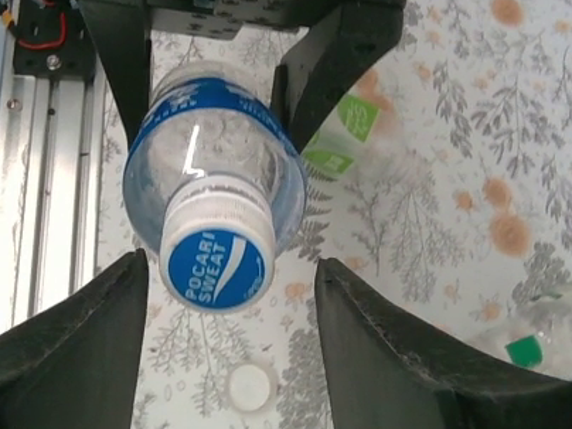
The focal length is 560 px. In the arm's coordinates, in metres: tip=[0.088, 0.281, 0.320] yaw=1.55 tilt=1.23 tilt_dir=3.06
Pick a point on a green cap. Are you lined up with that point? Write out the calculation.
Green cap: at (521, 350)
Going straight down, the gripper lands at: (231, 269)
Offset right in the image: about 0.283 m
Offset up in the image: about 0.008 m, ignoring height (the point only appears below the landing spot because of the viewpoint)
Image right, in the arm's axes = (cos(yaw), sin(yaw)) = (cos(1.55), sin(1.55)) = (0.021, 1.000)
Image up, in the arm's axes = (-sin(yaw), cos(yaw)) = (-1.000, 0.021)
Move = offset right * image right + offset up * image up = 0.283 * (0.021, 1.000) + 0.008 * (-1.000, 0.021) = (-0.002, 0.283) m
Target = tip + move = (0.088, 0.281) + (-0.002, 0.283) = (0.086, 0.564) m
Distance to move = sqrt((-0.002)^2 + 0.283^2) = 0.283 m
Lined up (within 0.02 m)? 0.283 >= 0.02, so no
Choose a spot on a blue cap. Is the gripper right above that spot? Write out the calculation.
Blue cap: at (217, 264)
Going straight down, the gripper lands at: (231, 269)
Offset right in the image: about -0.005 m
Offset up in the image: about 0.000 m
Image right, in the arm's axes = (cos(yaw), sin(yaw)) = (cos(1.55), sin(1.55)) = (0.021, 1.000)
Image up, in the arm's axes = (-sin(yaw), cos(yaw)) = (-1.000, 0.021)
Move = offset right * image right + offset up * image up = -0.005 * (0.021, 1.000) + 0.000 * (-1.000, 0.021) = (0.000, -0.005) m
Target = tip + move = (0.088, 0.281) + (0.000, -0.005) = (0.088, 0.276) m
Distance to move = sqrt(0.000^2 + (-0.005)^2) = 0.005 m
Lined up (within 0.02 m)? 0.005 < 0.02, so yes
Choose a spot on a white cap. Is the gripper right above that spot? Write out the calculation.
White cap: at (249, 388)
Going straight down, the gripper lands at: (231, 269)
Offset right in the image: about 0.068 m
Offset up in the image: about -0.023 m
Image right, in the arm's axes = (cos(yaw), sin(yaw)) = (cos(1.55), sin(1.55)) = (0.021, 1.000)
Image up, in the arm's axes = (-sin(yaw), cos(yaw)) = (-1.000, 0.021)
Move = offset right * image right + offset up * image up = 0.068 * (0.021, 1.000) + (-0.023) * (-1.000, 0.021) = (0.024, 0.068) m
Target = tip + move = (0.088, 0.281) + (0.024, 0.068) = (0.112, 0.349) m
Distance to move = sqrt(0.024^2 + 0.068^2) = 0.072 m
Lined up (within 0.02 m)? 0.072 >= 0.02, so no
